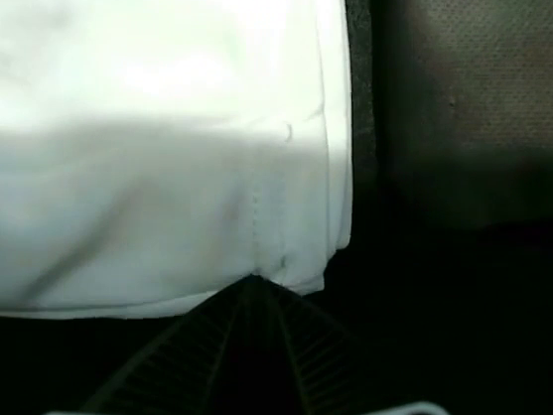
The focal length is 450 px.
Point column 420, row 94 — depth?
Approx. 11.8 cm.
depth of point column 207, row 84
Approx. 13.2 cm.
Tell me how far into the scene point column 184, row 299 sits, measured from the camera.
Approx. 14.0 cm.
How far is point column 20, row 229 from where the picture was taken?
Approx. 13.1 cm.
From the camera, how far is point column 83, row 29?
Approx. 13.1 cm.
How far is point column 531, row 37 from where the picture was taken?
Approx. 11.2 cm.
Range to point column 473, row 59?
Approx. 11.3 cm.
